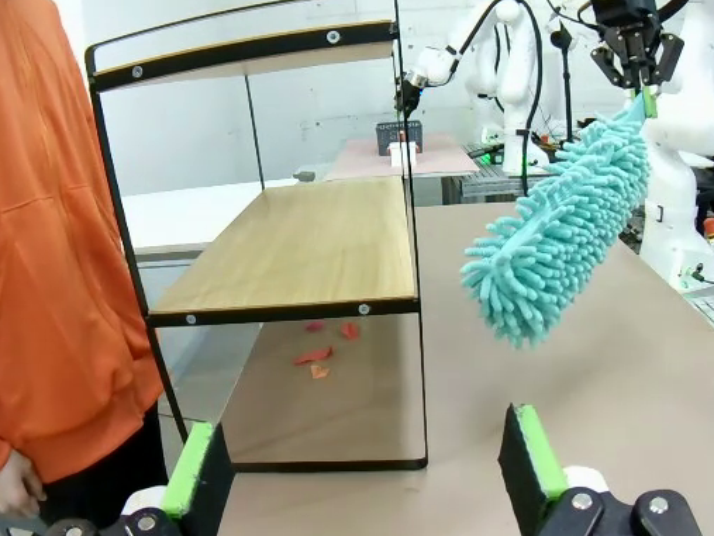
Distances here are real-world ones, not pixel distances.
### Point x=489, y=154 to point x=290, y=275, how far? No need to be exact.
Close to 208 cm.

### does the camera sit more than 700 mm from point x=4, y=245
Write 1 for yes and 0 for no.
0

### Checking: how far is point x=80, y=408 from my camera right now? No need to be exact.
The depth is 49 cm.

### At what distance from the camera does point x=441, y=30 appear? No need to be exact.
It's about 326 cm away.

